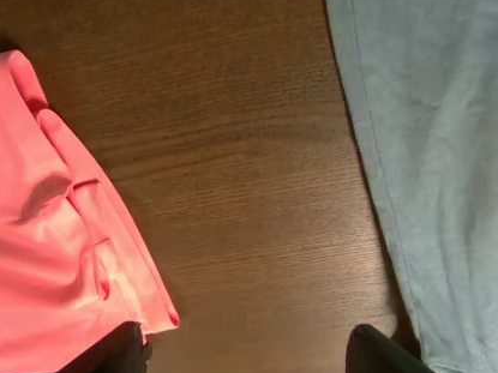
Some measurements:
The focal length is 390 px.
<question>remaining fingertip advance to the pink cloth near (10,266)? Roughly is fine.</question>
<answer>128 millimeters</answer>
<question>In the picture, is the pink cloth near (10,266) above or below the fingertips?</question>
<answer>above</answer>
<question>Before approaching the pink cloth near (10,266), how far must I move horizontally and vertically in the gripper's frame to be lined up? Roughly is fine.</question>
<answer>left by 146 millimeters, down by 66 millimeters</answer>
